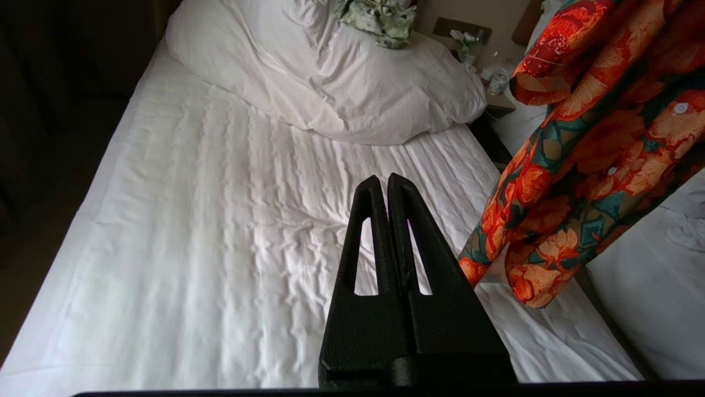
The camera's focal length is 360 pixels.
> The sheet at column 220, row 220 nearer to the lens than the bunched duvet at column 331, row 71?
Yes.
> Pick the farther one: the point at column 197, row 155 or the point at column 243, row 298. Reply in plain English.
the point at column 197, row 155
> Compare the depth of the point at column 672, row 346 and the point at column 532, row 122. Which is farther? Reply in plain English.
The point at column 532, row 122, by depth.
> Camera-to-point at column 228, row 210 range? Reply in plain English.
That's 80.8 centimeters.
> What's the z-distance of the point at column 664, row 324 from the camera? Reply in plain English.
That's 112.5 centimeters.
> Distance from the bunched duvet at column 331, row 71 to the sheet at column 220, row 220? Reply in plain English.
About 54.9 centimeters, straight-line.
